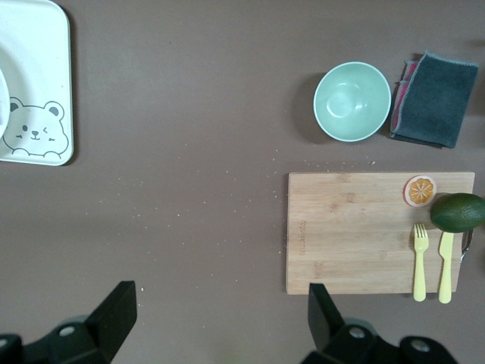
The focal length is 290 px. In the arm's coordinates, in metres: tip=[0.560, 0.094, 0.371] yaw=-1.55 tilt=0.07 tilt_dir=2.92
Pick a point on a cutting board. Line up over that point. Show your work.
Cutting board: at (351, 220)
Going straight down, the gripper lands at: (239, 178)
Error right in the picture ≈ 0.201 m
Error up in the picture ≈ -0.078 m
Picture right, in the arm's axes = (cos(yaw), sin(yaw)) = (cos(-1.55), sin(-1.55)) = (0.021, -1.000)
Picture up, in the arm's axes = (-sin(yaw), cos(yaw)) = (1.000, 0.021)
Move = error right × picture right + error up × picture up = 0.201 × (0.021, -1.000) + (-0.078) × (1.000, 0.021) = (-0.074, -0.203) m
New position = tip + move = (0.560, 0.094) + (-0.074, -0.203) = (0.486, -0.109) m
Distance to move = √((-0.074)² + (-0.203)²) = 0.216 m
Lined up to begin with (within 0.02 m)? 0.216 ≥ 0.02, so no
